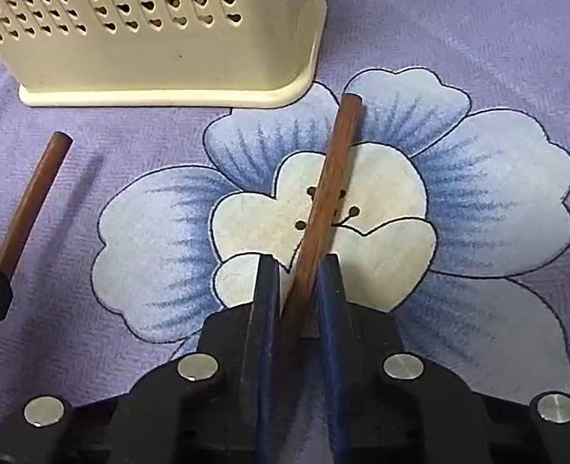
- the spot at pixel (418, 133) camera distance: 15 centimeters
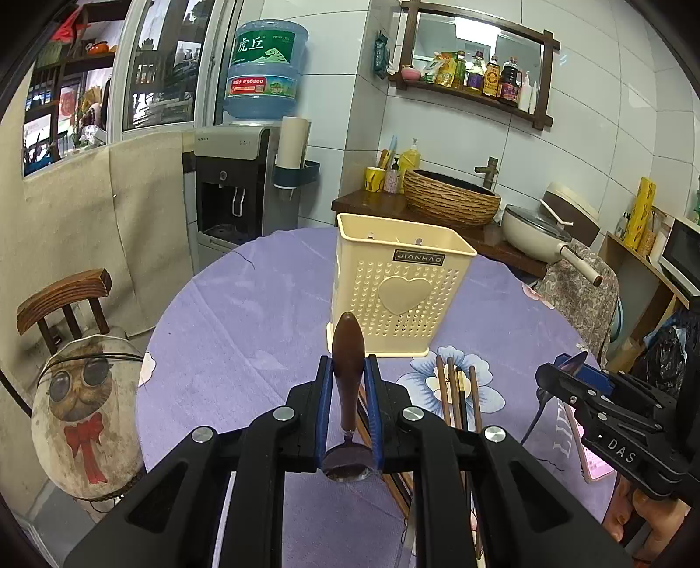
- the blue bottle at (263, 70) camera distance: 59 centimeters
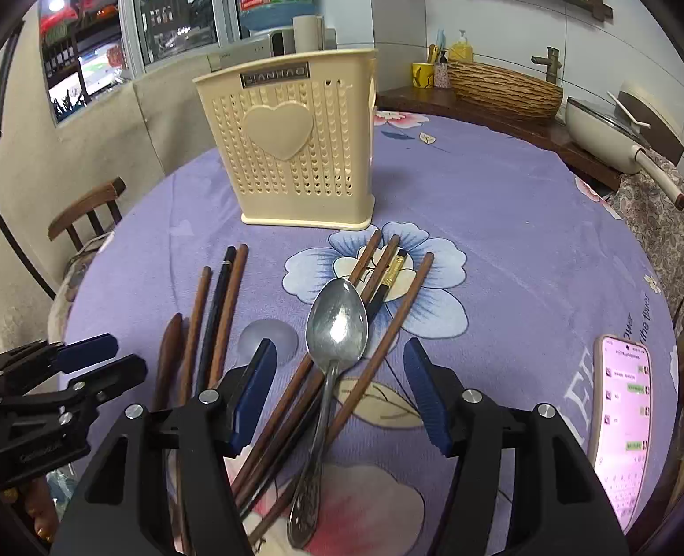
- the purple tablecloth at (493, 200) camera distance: 26 centimeters
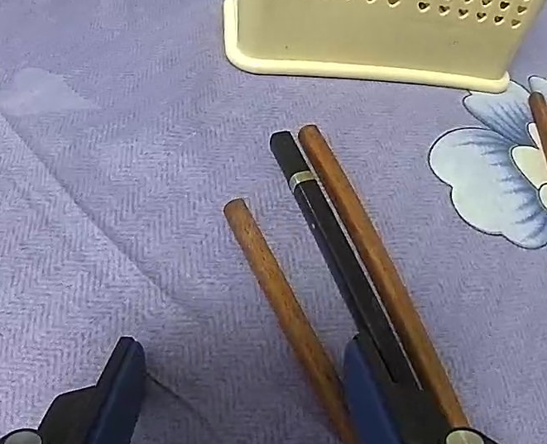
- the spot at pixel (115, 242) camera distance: 14 centimeters
